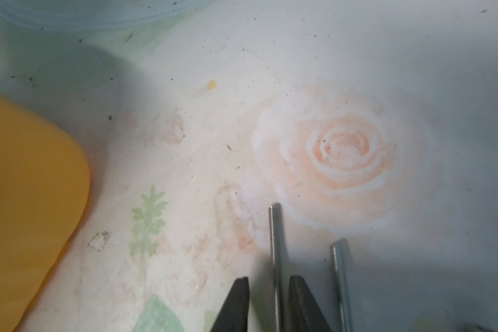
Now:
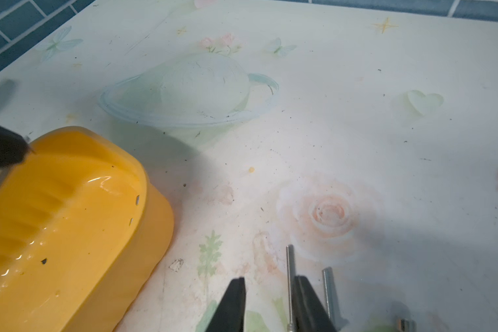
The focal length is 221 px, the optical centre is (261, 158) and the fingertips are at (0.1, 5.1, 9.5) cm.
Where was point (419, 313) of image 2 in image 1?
out of view
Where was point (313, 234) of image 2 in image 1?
[314, 184]
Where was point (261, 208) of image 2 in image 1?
[228, 146]
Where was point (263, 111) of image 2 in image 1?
out of view
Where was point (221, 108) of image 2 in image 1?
out of view
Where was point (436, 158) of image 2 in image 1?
out of view
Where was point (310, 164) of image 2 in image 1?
[308, 67]
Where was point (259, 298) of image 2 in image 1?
[225, 291]
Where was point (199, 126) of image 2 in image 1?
[131, 23]
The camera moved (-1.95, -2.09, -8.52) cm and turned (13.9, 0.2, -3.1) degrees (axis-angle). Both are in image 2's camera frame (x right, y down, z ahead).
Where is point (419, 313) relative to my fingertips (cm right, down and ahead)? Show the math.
Same point in image 1: out of view, so can't triangulate
Depth by eye ≈ 15.2 cm
Right of the camera ≈ 10.9 cm
Down from the camera ≈ 9.9 cm
From the fingertips = (right, down, depth) - fingertips = (10.9, 9.9, 15.2) - (0.1, 5.1, 9.5) = (10.8, 4.8, 5.7) cm
Would closing now pinch that exact spot? no
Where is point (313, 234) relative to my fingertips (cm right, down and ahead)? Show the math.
Same point in image 1: (314, 184)
Lens distortion: small, but non-square pixels can throw off triangulation
Depth by eye ≈ 18.9 cm
Right of the camera ≈ 4.4 cm
Down from the camera ≈ 6.0 cm
From the fingertips = (right, down, depth) - fingertips = (4.4, 6.0, 18.9) - (0.1, 5.1, 9.5) = (4.3, 0.9, 9.4) cm
Would closing now pinch that exact spot? no
